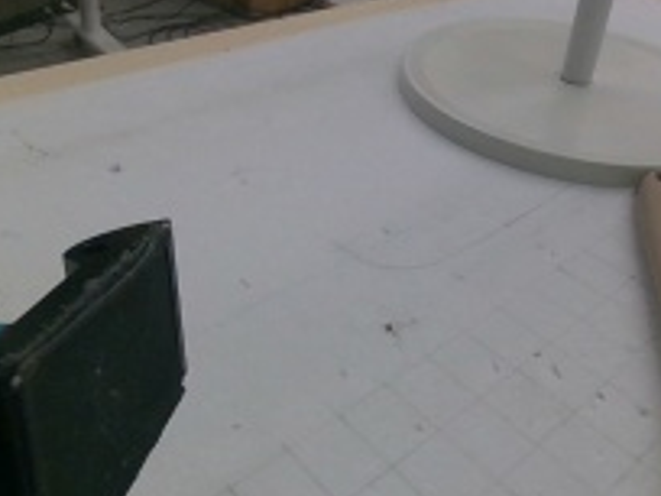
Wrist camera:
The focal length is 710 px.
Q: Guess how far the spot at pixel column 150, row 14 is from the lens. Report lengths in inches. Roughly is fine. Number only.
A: 88
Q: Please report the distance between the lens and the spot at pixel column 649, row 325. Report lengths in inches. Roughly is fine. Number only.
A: 10
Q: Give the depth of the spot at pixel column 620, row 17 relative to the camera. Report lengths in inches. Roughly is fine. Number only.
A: 22
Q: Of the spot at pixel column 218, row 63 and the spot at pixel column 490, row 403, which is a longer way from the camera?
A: spot at pixel column 218, row 63
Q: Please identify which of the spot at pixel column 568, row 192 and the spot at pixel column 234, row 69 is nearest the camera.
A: spot at pixel column 568, row 192
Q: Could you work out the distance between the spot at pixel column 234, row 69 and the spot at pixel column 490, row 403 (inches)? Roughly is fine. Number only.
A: 11
